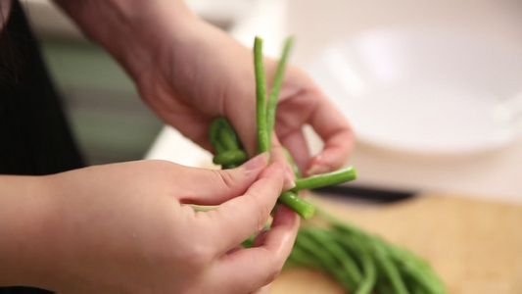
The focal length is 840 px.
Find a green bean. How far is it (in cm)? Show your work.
Position in the image: (261, 97)
Endpoints: (257, 36), (262, 152)
Size in the image = √((262 − 257)² + (152 − 36)²) = 116 px
True size ≈ 7.0 cm
Depth = focal length × true size / size in the image = 840 × 7.0 / 116 = 50.7 cm
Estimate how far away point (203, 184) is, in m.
0.451
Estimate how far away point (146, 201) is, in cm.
42.6
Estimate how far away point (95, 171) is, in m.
0.439
